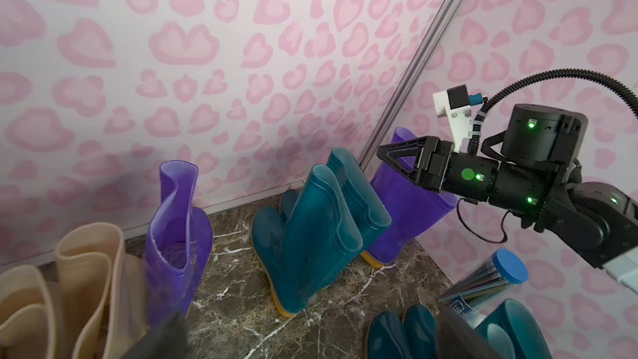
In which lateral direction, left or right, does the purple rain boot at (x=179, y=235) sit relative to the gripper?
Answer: left
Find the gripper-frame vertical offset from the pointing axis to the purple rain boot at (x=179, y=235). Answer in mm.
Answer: down 148 millimetres
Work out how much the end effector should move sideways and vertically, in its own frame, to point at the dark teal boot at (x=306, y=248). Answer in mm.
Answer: left 5 millimetres, down 263 millimetres
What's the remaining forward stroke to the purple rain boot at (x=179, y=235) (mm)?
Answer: 215 millimetres
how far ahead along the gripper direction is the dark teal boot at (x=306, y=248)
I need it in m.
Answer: 0.318 metres
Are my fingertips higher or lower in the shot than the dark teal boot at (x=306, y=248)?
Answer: lower
